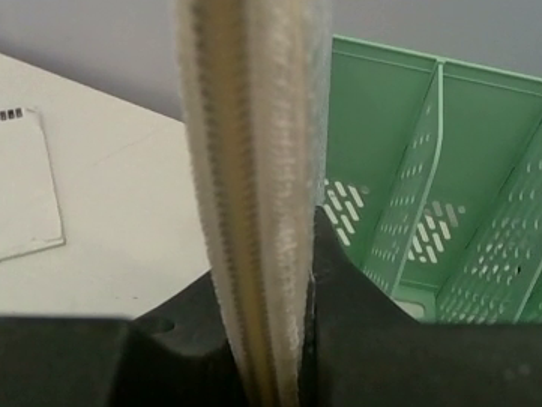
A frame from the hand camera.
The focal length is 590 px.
Please determine whether the spot at pixel (8, 110) is closer to the camera than the spot at pixel (77, 299). Answer in JSON. Answer: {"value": false}
What is the distance between the camera and the spot at pixel (394, 50)? Measure in cm. A rough figure will do. Answer in JSON. Answer: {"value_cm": 36}
Any idea how far the spot at pixel (392, 63) is from the spot at pixel (23, 165)? Measure in cm. A rough figure will do. Answer in JSON. Answer: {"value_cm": 41}
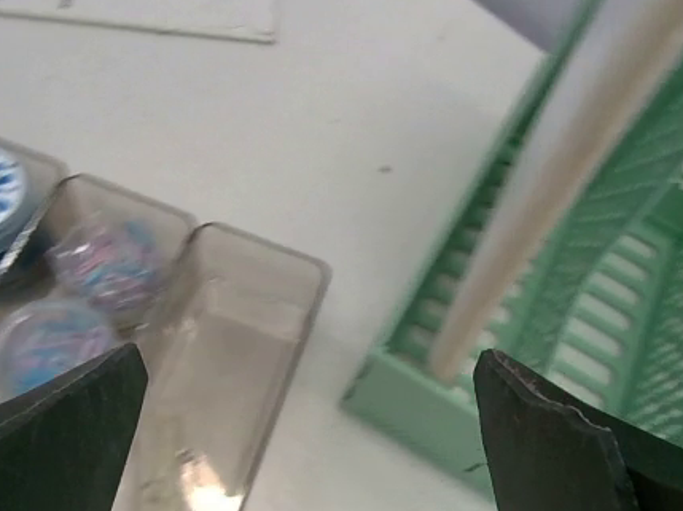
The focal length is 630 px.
Please determine whether the spot at pixel (112, 239) is closer to the camera than the spot at pixel (320, 202). Answer in JSON. Answer: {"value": true}
What is the distance between the camera and the spot at pixel (362, 273)? Measure in cm. A rough figure will do. Answer in JSON. Answer: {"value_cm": 42}
Any idea how far the spot at pixel (257, 384) is from the spot at pixel (362, 273)? Measure in cm. A rough figure will do. Answer in JSON. Answer: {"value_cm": 11}
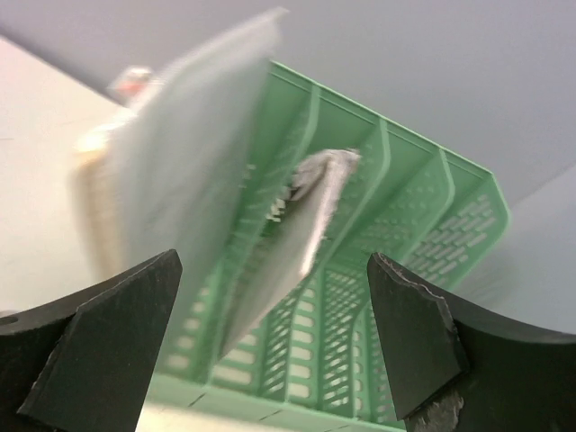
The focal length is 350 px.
Please determine whether the spot at pixel (61, 46) is closer to the camera than the spot at pixel (495, 302). Answer in JSON. Answer: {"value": false}
What is the distance between the camera and the spot at pixel (201, 58)? Measure in cm. A rough figure will do. Answer in JSON. Answer: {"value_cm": 21}
Any idea how far the spot at pixel (401, 322) is from the spot at pixel (201, 58)? Measure in cm. A rough figure will do. Answer in JSON. Answer: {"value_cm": 19}
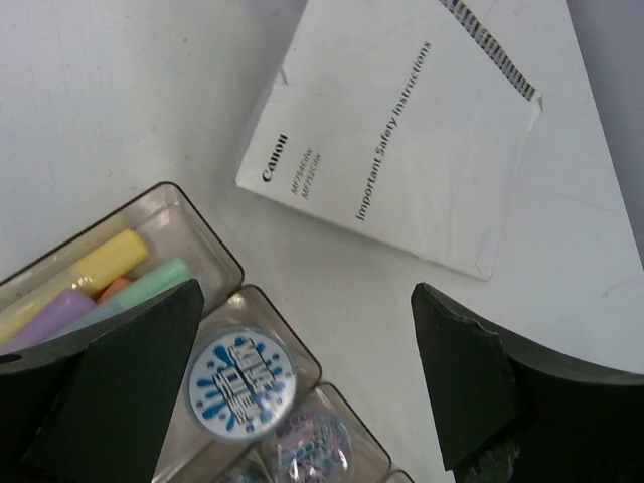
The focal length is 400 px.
Please determine whether the spot at pixel (261, 352) is closer to the camera than the spot at pixel (443, 377). Answer in JSON. Answer: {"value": false}
What is the distance between the camera and the spot at pixel (593, 375)? Measure in cm. A rough figure will do. Answer in JSON. Answer: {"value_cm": 6}
Any idea how far the spot at pixel (443, 377) is from the spot at pixel (86, 358)? Measure in cm. A rough figure will do. Answer in JSON. Answer: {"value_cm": 9}
